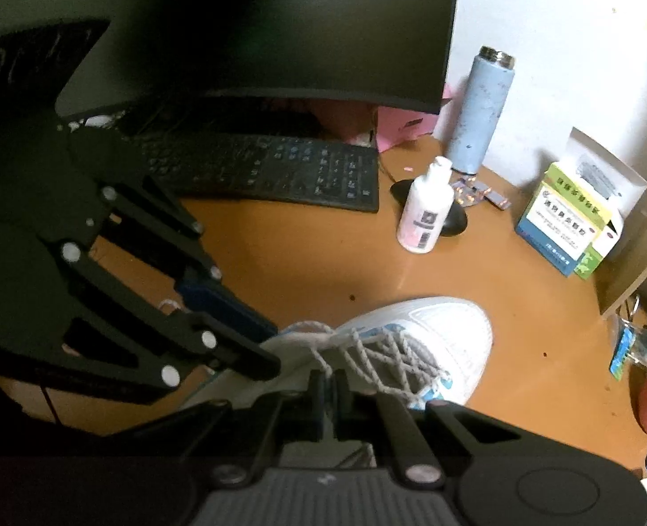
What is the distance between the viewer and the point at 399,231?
36.8 centimetres

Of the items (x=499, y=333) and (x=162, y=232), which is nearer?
(x=162, y=232)

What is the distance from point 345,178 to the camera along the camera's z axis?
0.41 metres

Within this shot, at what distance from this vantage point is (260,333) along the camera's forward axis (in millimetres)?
166

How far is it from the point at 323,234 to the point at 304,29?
9.77 inches

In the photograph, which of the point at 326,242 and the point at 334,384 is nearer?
the point at 334,384

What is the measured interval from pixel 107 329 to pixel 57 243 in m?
0.04

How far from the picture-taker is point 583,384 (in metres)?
0.26

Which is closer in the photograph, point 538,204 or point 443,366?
point 443,366

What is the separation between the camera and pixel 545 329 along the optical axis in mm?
305

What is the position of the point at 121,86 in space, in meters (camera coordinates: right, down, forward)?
(-0.264, -0.242, 0.333)

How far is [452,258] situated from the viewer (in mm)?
366

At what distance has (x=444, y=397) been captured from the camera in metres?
0.18

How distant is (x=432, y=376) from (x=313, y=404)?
4.42 inches

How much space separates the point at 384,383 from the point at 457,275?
217 mm

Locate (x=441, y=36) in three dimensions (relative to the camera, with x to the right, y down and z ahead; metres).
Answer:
(0.140, -0.279, 0.314)

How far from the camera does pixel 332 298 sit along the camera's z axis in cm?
31.2

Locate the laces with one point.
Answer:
(372, 356)
